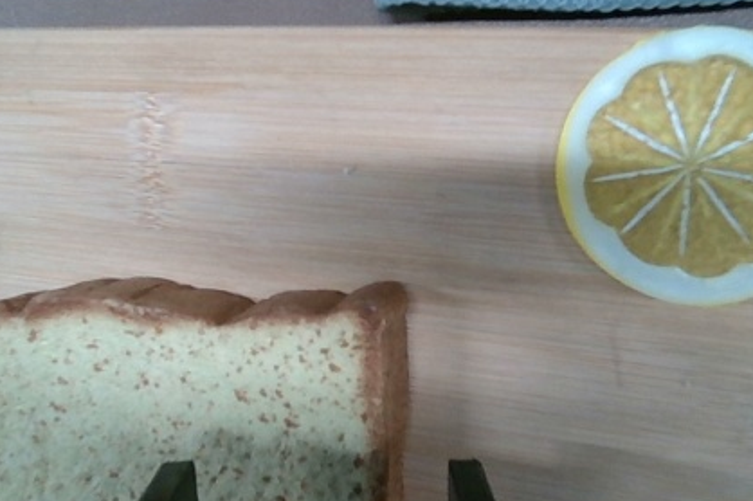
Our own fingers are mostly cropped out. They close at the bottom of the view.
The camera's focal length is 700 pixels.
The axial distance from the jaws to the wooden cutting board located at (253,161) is 1 inch.
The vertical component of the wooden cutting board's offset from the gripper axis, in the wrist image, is 3 inches up.
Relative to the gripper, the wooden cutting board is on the left.
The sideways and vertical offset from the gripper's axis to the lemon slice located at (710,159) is 3 inches right and 3 inches up.
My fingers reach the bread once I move 3 inches left, 1 inch up and 1 inch forward.
